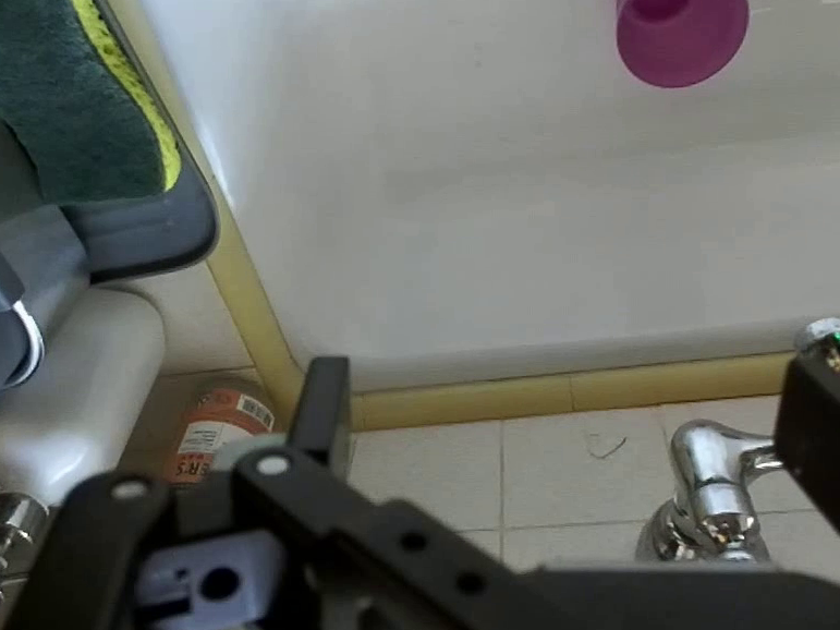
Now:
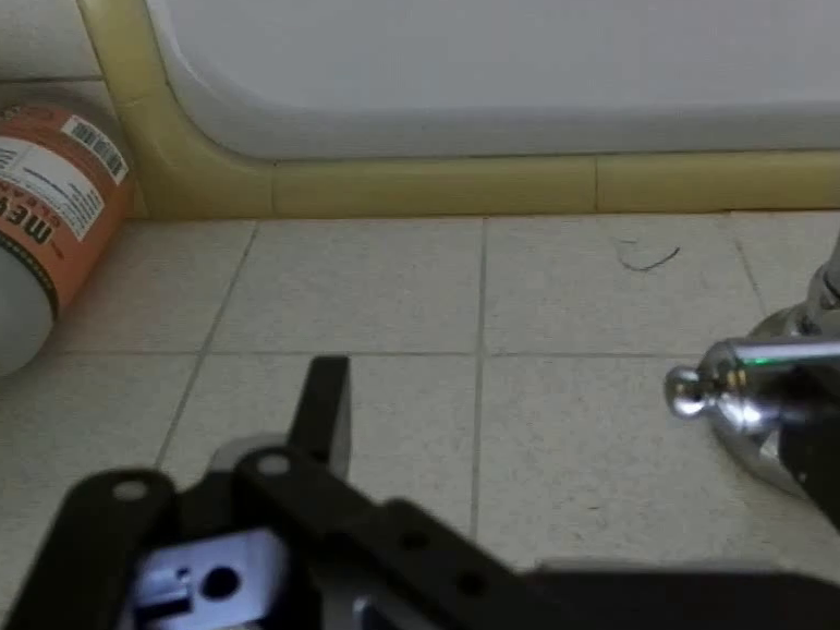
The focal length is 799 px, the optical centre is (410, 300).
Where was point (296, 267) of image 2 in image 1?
[384, 469]
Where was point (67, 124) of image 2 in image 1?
[238, 403]
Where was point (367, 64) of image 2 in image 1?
[414, 333]
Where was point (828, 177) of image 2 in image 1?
[723, 376]
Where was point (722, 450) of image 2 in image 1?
hidden
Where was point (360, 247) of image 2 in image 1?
[422, 450]
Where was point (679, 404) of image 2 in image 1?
hidden
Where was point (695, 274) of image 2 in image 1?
[635, 457]
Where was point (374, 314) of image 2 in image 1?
[435, 502]
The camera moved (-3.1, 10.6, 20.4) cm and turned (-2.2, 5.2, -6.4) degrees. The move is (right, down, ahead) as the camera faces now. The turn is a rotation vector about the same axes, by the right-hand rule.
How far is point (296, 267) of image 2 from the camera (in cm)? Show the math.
Match in image 1: (384, 469)
Lens distortion: small
Corrected for the turn = (384, 469) rotated by (2.2, -5.2, 6.4) degrees = (295, 430)
Shift in y = 430 − 267 = 163 px
Pixels from centre = 430 − 300 = 130 px
Depth = (focal length × move down − pixels from centre × move ahead) / shift = (799 × 10.6 − 130 × 20.4) / 163 = (8469.4 − 2652) / 163 = 5817.4 / 163 = 35.7 cm
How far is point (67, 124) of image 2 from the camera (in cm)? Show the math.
Match in image 1: (238, 403)
Lens distortion: small
Corrected for the turn = (238, 403) rotated by (2.2, -5.2, 6.4) degrees = (152, 350)
Shift in y = 350 − 124 = 226 px
Pixels from centre = 350 − 300 = 50 px
Depth = (focal length × move down − pixels from centre × move ahead) / shift = (799 × 10.6 − 50 × 20.4) / 226 = (8469.4 − 1020) / 226 = 7449.4 / 226 = 33.0 cm
